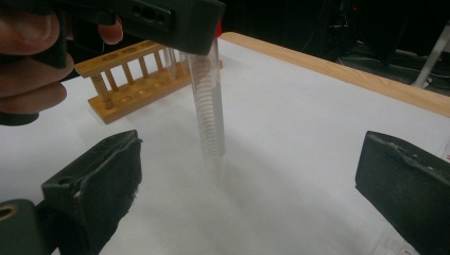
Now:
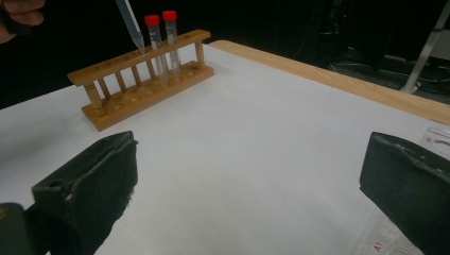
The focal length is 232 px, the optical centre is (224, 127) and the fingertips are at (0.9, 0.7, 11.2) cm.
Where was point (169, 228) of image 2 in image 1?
[178, 226]
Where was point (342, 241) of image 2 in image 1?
[358, 244]
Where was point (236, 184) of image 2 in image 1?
[246, 181]
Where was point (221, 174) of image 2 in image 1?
[230, 171]
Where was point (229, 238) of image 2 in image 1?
[240, 238]
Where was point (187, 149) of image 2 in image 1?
[196, 144]
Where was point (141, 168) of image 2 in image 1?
[148, 164]
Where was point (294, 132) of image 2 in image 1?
[306, 128]
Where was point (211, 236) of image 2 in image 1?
[221, 235]
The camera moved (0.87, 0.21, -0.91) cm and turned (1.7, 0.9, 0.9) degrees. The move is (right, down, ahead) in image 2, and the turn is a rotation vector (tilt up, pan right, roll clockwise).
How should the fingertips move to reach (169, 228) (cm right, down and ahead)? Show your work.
Same point in image 1: (178, 226)
Lens distortion: small
Without the rotation = (178, 226) rotated by (-1.7, -0.9, -0.9) degrees = (175, 235)
Parallax in y = 235 − 228 = 7 px, too small to triangulate
Depth by eye ≈ 22.3 cm
Right of the camera ≈ -5.4 cm
Down from the camera ≈ 9.9 cm
Offset = (right, down, depth) − fingertips = (-5.4, 9.9, 22.3) − (0.9, 0.7, 11.2) = (-6.3, 9.2, 11.1) cm
If I closed now, would that point be between the fingertips? no
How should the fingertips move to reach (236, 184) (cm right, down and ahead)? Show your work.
Same point in image 1: (246, 181)
Lens distortion: small
Without the rotation = (246, 181) rotated by (-1.7, -0.9, -0.9) degrees = (243, 188)
Parallax in x = 243 − 236 = 7 px, too small to triangulate
Depth by eye ≈ 25.8 cm
Right of the camera = (x − centre x) × depth ÷ focal length = (236 − 224) × 25.8 ÷ 232 = 1.3 cm
Down from the camera = (y − centre y) × depth ÷ focal length = (184 − 127) × 25.8 ÷ 232 = 6.3 cm
Offset = (right, down, depth) − fingertips = (1.3, 6.3, 25.8) − (0.9, 0.7, 11.2) = (0.4, 5.6, 14.6) cm
If I closed now, would that point be between the fingertips? no
